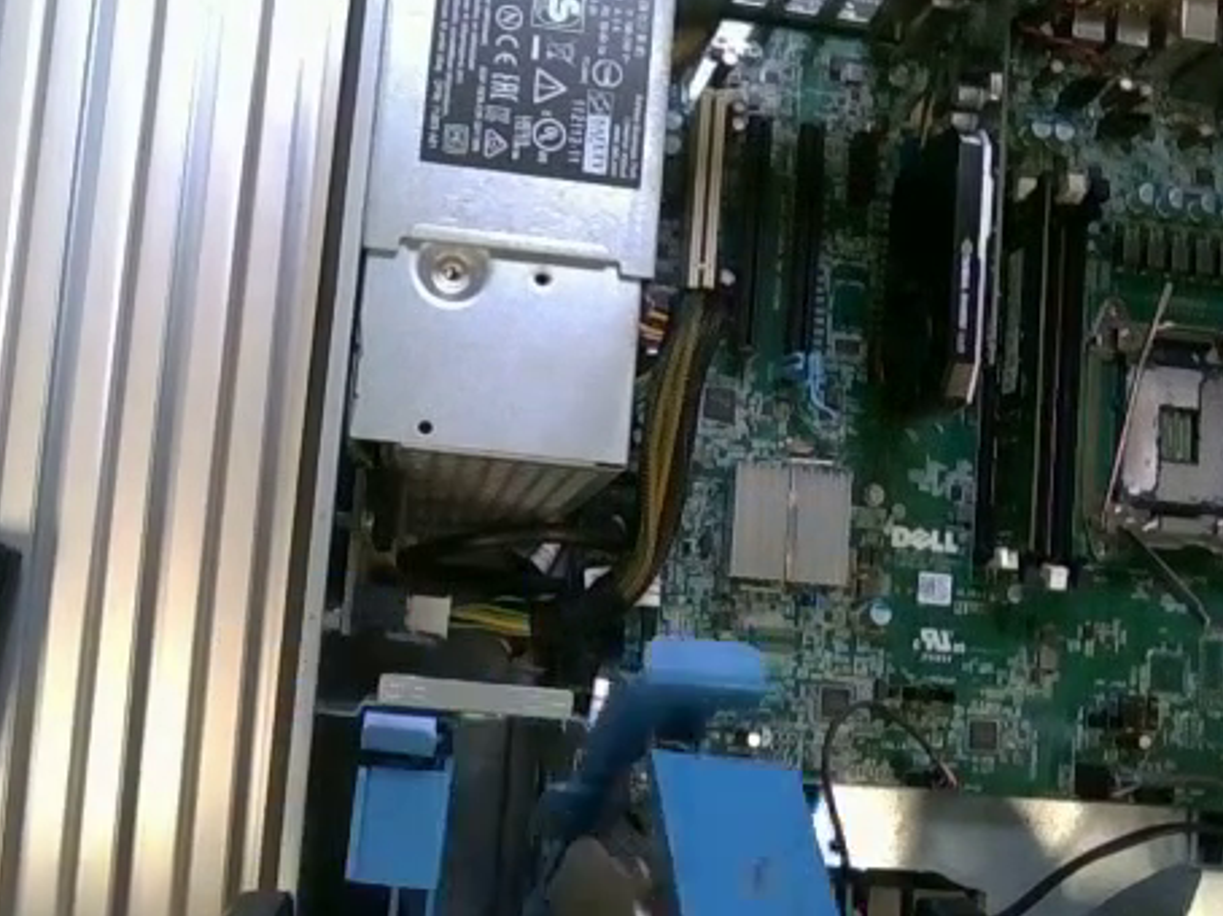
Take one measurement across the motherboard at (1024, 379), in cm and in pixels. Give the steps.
Real size ≈ 29.0 cm
Edge pixels: (1007, 793), (1038, 44)
Apparent size = sqrt((1038 - 1007)^2 + (793 - 44)^2) = 750 px
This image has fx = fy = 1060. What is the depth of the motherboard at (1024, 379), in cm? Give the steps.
Depth = focal length * real size / apparent size = 1060 * 29.0 / 750 = 41.0 cm
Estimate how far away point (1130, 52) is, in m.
0.406
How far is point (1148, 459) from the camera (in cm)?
40.7
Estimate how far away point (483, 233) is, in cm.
23.8
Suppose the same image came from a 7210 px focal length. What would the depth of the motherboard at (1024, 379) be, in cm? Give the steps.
Depth = focal length * real size / apparent size = 7210 * 29.0 / 750 = 278.8 cm
